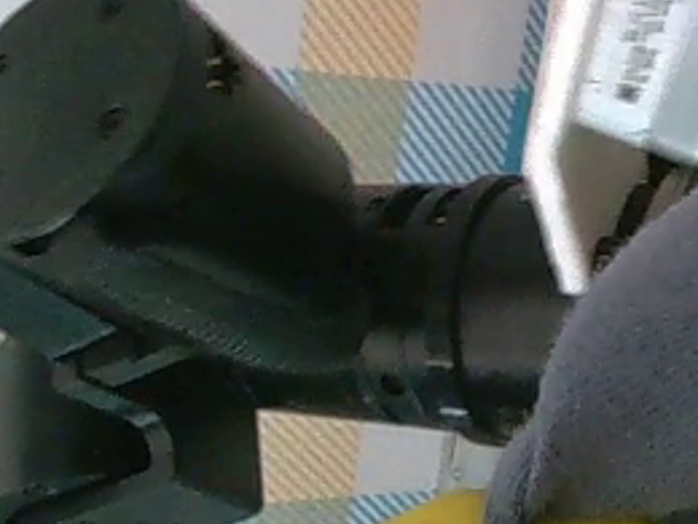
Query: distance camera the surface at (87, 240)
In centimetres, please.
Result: 18.3 centimetres.
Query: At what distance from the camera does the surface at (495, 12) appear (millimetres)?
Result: 778 millimetres.
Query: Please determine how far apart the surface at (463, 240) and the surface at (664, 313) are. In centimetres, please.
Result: 12.6 centimetres.
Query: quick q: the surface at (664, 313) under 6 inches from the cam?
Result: Yes.
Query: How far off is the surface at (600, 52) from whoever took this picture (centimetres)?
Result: 16.5 centimetres.
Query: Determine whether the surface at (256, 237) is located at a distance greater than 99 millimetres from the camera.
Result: Yes.
